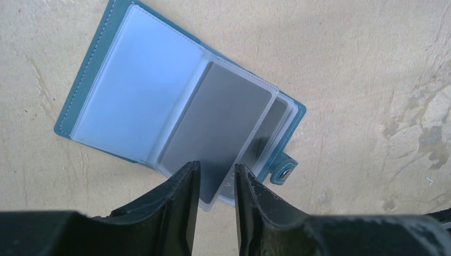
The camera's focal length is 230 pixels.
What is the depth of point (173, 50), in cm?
16.0
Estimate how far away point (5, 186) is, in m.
0.17
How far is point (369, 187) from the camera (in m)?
0.22
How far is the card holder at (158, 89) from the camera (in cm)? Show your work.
Physical size: about 15.6 cm
Edge pixels: (83, 60), (276, 160)
Size in pixels = sqrt((276 - 83)^2 + (160 - 60)^2) = 217 px
Distance = focal length * physical size / size in pixels = 230 * 15.6 / 217 = 16.5 cm
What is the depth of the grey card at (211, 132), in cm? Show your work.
Physical size: about 5.0 cm
Edge pixels: (182, 116), (241, 149)
Size in pixels = sqrt((241 - 182)^2 + (149 - 116)^2) = 68 px
Distance = focal length * physical size / size in pixels = 230 * 5.0 / 68 = 16.9 cm
